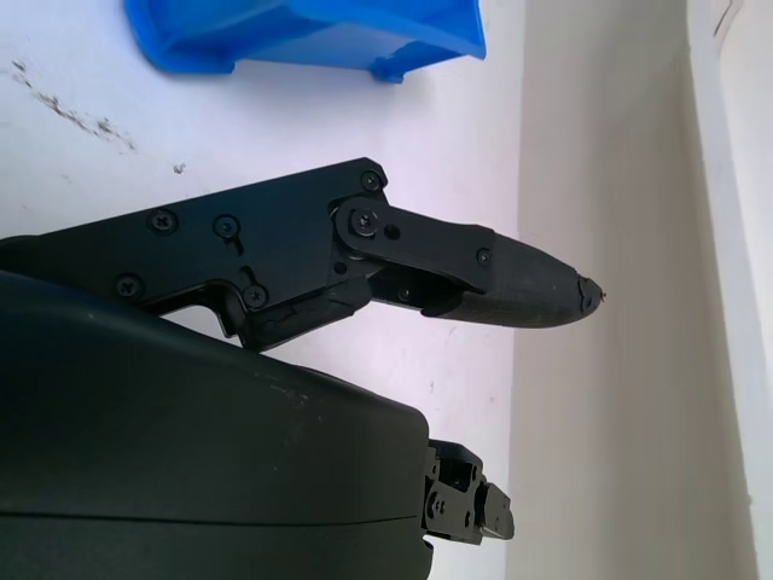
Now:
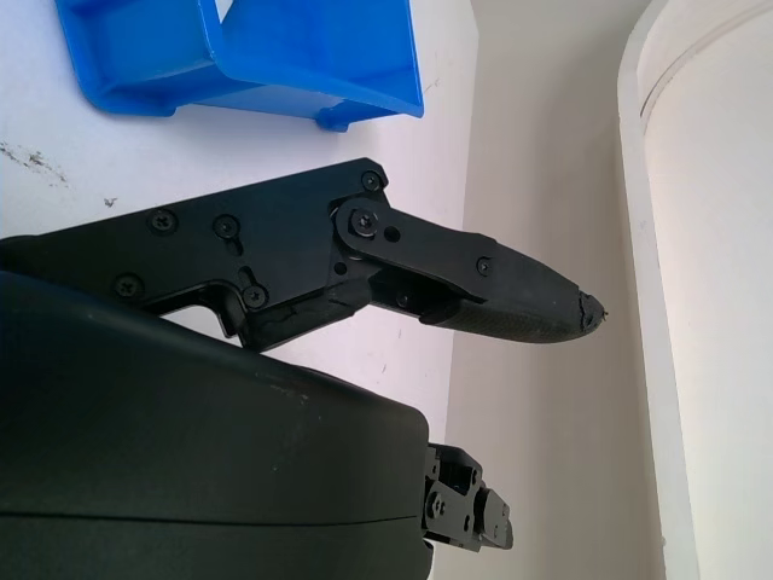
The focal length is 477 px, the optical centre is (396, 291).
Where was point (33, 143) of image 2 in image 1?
[100, 109]
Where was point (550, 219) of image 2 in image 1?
[609, 167]
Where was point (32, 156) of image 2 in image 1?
[100, 124]
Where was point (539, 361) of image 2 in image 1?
[602, 318]
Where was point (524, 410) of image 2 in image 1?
[588, 368]
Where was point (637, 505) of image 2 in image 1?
[713, 464]
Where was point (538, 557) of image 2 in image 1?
[606, 516]
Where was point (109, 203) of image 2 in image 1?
[178, 170]
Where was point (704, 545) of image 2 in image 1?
out of view
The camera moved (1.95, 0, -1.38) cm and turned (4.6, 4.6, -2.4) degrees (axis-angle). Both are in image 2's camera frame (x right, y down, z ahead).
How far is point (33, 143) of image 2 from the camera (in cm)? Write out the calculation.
In image 1: (100, 109)
Lens distortion: small
Corrected for the turn = (100, 109) rotated by (-4.6, -4.6, 2.4) degrees = (61, 130)
Disparity in x = 61 - 33 = 28 px
Pixels from centre = 61 - 396 = -335 px
Depth = (focal length * move right - pixels from centre * move ahead) / disparity = (477 * 1.95 - (-335) * (-1.38)) / 28 = (930.15 - 462.3) / 28 = 467.85 / 28 = 16.7 cm
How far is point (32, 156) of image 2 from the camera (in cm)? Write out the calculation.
In image 1: (100, 124)
Lens distortion: small
Corrected for the turn = (100, 124) rotated by (-4.6, -4.6, 2.4) degrees = (60, 145)
Disparity in x = 60 - 32 = 28 px
Pixels from centre = 60 - 396 = -336 px
Depth = (focal length * move right - pixels from centre * move ahead) / disparity = (477 * 1.95 - (-336) * (-1.38)) / 28 = (930.15 - 463.68) / 28 = 466.47 / 28 = 16.7 cm
